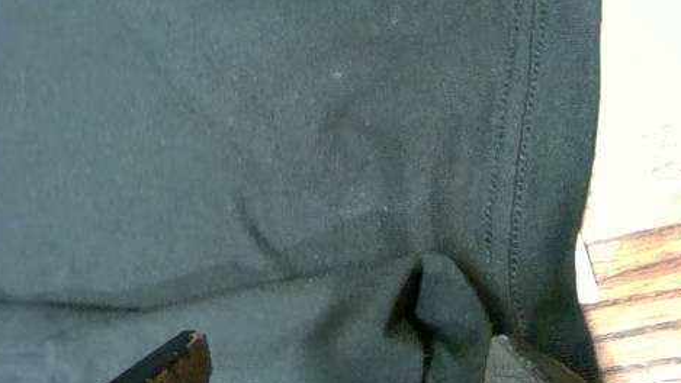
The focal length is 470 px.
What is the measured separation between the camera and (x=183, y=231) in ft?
0.671

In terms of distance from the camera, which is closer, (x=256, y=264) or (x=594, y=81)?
(x=594, y=81)

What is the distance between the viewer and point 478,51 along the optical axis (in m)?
0.156

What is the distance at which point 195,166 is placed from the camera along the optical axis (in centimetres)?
20.3

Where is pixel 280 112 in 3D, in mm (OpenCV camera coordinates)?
(-23, -31, 186)

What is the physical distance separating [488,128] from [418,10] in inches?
1.93

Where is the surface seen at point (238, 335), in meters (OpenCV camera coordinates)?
(-0.040, 0.057, 0.188)

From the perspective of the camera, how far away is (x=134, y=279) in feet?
0.712

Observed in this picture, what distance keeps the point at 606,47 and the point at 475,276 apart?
0.081 meters

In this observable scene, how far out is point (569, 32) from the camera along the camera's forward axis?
0.467ft

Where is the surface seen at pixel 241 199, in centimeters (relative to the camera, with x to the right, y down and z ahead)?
(-4.0, 0.3, 19.2)

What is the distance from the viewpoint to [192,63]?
0.672ft

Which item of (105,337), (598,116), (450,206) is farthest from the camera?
(105,337)

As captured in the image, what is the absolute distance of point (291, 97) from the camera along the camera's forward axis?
18.4 centimetres

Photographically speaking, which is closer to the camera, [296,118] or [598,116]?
[598,116]

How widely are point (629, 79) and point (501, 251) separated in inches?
2.51

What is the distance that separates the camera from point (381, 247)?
17.1 cm

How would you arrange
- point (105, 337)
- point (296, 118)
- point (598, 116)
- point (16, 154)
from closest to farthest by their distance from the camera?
point (598, 116), point (296, 118), point (105, 337), point (16, 154)

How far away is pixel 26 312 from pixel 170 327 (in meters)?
0.101

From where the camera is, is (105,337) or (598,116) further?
(105,337)

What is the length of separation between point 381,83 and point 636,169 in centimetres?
8.6

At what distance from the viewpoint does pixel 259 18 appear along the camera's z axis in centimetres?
19.1

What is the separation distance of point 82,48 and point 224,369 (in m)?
0.171
